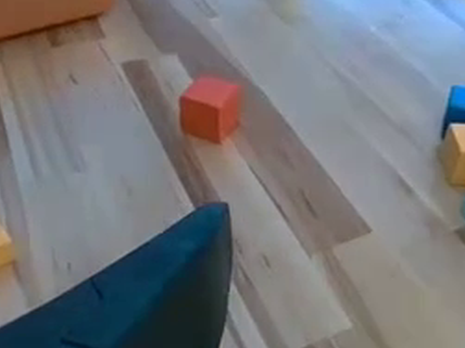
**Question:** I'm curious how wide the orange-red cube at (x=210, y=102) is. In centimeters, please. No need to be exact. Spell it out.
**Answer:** four centimetres

